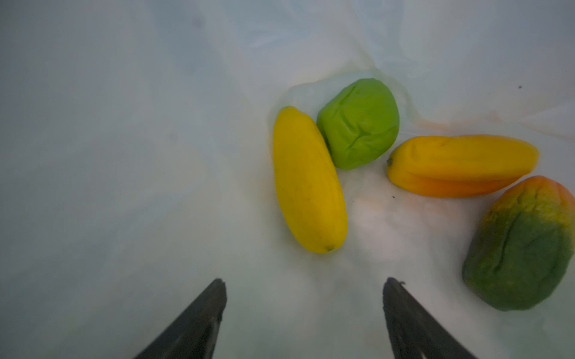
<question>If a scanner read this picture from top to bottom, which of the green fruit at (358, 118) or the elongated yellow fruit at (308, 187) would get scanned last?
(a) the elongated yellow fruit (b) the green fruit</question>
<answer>(a) the elongated yellow fruit</answer>
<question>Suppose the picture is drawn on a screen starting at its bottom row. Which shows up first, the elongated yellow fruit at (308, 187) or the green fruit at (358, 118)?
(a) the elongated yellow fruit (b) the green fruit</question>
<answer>(a) the elongated yellow fruit</answer>
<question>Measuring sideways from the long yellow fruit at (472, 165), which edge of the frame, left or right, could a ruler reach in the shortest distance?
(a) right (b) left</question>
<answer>(a) right</answer>
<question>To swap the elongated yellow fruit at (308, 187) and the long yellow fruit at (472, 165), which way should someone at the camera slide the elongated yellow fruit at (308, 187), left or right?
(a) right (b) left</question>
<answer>(a) right</answer>
